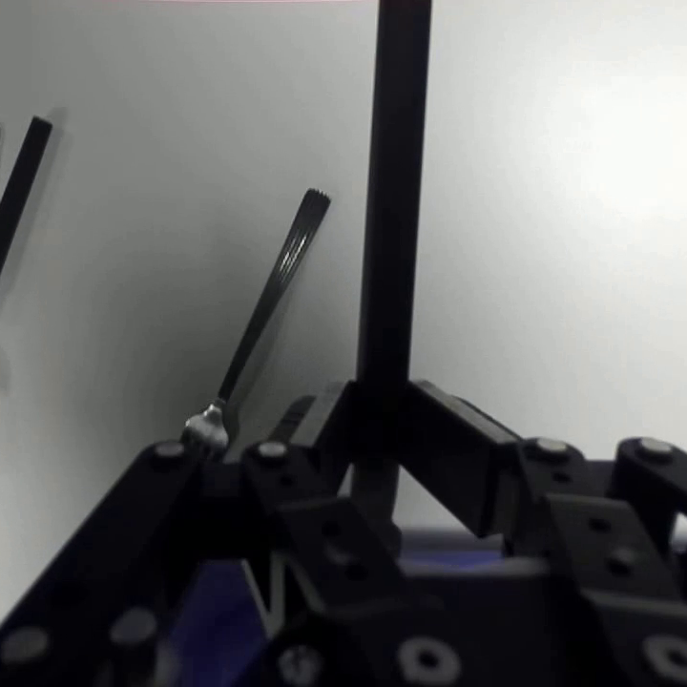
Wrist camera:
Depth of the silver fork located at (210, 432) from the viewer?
around 360 mm
